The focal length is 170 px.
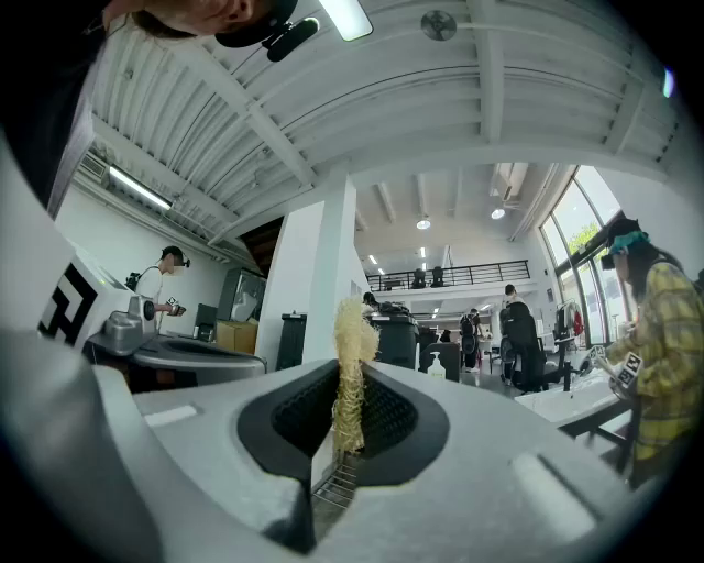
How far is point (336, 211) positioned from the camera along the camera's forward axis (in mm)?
1365

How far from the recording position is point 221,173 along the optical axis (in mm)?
1661

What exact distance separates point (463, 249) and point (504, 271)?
180.3 centimetres

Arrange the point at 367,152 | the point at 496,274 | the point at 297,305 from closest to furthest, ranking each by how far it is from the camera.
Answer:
the point at 367,152 < the point at 297,305 < the point at 496,274

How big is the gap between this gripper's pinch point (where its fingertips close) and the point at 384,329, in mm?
1189

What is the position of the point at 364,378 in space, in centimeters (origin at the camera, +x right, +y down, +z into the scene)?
(0.9, 5.8, 8.7)

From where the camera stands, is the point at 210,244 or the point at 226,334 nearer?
the point at 226,334

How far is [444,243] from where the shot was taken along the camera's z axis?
19.727 ft

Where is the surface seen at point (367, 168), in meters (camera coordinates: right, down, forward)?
(0.178, -1.071, 1.453)

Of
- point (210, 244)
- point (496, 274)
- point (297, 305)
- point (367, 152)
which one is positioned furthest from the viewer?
point (496, 274)

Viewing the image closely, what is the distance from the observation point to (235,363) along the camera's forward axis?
98 millimetres

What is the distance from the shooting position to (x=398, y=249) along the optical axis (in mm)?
6622

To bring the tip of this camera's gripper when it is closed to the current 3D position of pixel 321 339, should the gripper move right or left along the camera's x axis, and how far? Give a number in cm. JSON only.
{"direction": "left", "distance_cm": 17.4}

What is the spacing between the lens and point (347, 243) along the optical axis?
1.325m

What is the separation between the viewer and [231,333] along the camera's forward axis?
146.7cm

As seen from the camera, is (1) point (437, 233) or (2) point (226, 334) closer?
(2) point (226, 334)

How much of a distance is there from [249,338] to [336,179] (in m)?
1.908

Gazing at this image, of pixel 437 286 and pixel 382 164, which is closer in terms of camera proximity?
pixel 382 164

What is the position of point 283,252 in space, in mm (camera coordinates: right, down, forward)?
(-811, -310, 1929)

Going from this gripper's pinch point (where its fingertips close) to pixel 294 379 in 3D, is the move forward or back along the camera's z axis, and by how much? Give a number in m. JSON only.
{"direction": "back", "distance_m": 0.036}

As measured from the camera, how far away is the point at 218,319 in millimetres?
2161

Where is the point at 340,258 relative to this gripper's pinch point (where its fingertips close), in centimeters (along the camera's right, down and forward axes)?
(-6.2, -19.0, 109.2)

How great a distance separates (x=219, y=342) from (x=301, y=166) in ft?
7.215

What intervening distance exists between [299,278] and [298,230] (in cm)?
68.1

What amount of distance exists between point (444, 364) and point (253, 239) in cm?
340.1

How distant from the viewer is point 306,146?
4.806ft

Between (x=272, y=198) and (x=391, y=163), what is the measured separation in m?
1.569
